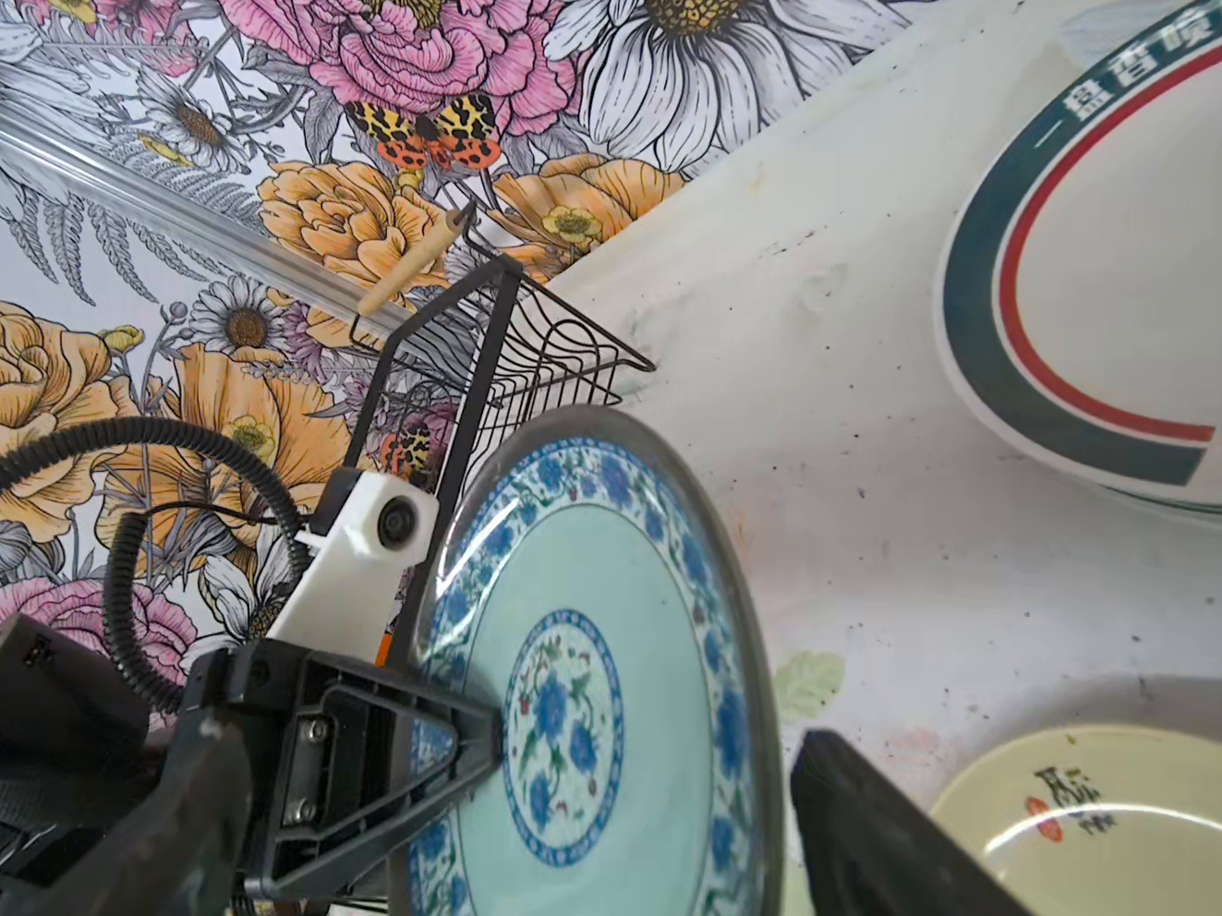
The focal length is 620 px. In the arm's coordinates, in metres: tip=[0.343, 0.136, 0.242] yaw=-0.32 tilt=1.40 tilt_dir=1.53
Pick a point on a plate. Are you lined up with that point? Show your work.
Plate: at (1140, 828)
Spot straight below the gripper: (693, 807)
Error right in the image ≈ 0.010 m
Error up in the image ≈ 0.016 m (measured in the arm's xy plane; from this camera angle, the point appears below the landing spot)
Image right, in the arm's axes = (cos(yaw), sin(yaw)) = (cos(-0.32), sin(-0.32)) = (0.949, -0.315)
Image up, in the arm's axes = (-sin(yaw), cos(yaw)) = (0.315, 0.949)
Move = error right * image right + error up * image up = 0.010 * (0.949, -0.315) + 0.016 * (0.315, 0.949) = (0.015, 0.012) m
Goal = tip + move = (0.343, 0.136) + (0.015, 0.012) = (0.358, 0.148) m
Length of the move = sqrt(0.015^2 + 0.012^2) = 0.019 m
Lined up (within 0.02 m)? 0.019 < 0.02, so yes
